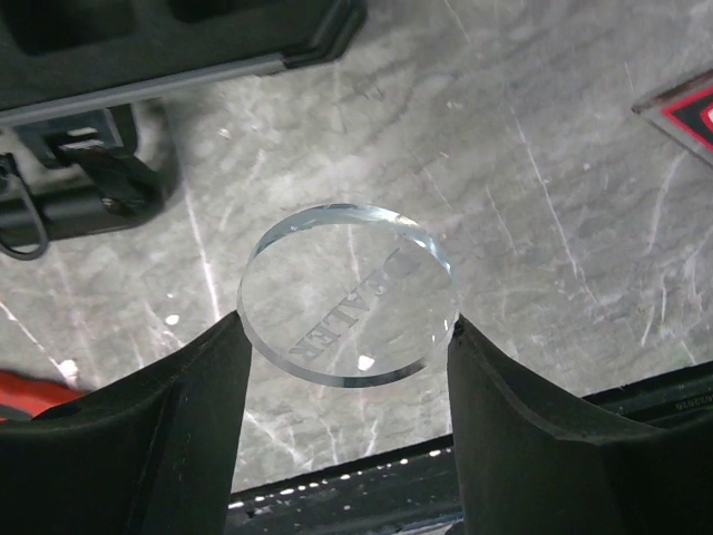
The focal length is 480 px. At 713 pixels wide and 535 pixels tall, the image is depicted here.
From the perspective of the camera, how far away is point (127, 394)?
87 millimetres

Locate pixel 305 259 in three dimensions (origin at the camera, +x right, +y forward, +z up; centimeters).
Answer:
(-1.3, 12.8, 0.2)

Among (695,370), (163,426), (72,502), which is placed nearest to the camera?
(72,502)

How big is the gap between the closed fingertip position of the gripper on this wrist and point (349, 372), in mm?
15

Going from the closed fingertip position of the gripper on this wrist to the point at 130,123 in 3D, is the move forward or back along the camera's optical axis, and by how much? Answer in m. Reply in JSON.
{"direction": "forward", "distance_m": 0.026}

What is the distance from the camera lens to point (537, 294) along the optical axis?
240 mm

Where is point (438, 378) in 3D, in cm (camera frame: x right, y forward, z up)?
(4.6, 27.0, -6.2)

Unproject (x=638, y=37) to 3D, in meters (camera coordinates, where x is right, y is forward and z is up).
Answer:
(0.110, 0.184, 0.090)

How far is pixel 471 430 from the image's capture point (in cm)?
11.3

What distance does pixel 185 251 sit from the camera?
0.800 ft

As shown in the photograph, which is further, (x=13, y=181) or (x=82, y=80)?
(x=13, y=181)

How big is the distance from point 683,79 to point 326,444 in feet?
0.862

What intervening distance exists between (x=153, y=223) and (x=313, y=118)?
0.096 m

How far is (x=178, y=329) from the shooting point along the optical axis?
26.7 centimetres

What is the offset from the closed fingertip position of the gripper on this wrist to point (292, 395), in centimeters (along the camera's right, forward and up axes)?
(-3.5, 13.3, -5.6)

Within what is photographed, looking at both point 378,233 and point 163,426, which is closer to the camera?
point 163,426

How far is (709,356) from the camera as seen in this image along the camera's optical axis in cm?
24.9

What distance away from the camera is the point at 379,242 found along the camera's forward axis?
125mm

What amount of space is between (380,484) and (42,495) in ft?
0.935

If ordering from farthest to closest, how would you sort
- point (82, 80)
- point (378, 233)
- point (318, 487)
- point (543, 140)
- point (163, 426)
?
1. point (318, 487)
2. point (543, 140)
3. point (82, 80)
4. point (378, 233)
5. point (163, 426)

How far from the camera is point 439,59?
7.62 inches

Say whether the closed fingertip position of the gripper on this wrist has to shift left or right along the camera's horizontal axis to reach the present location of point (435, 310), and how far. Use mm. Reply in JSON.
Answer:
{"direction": "right", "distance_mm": 24}

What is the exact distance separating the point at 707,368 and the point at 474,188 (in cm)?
16.8

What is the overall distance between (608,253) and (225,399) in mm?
191

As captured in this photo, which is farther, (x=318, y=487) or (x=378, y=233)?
(x=318, y=487)

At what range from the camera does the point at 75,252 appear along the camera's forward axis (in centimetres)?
24.9

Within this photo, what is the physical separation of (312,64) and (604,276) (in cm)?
17.2
